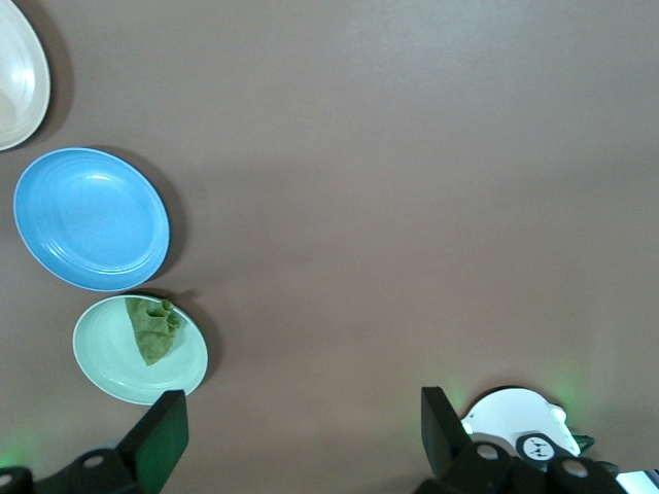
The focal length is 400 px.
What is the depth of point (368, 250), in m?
0.564
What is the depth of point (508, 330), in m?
0.617
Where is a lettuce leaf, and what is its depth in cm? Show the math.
Location: (154, 321)
Endpoints: (134, 332), (178, 320)
Span in the image = √((178 − 134)² + (332 − 320)²) = 46 px
True span ≈ 7.0 cm
Depth = focal length × true span ÷ span in the image = 400 × 7.0 ÷ 46 = 60.9 cm
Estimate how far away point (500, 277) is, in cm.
58.2
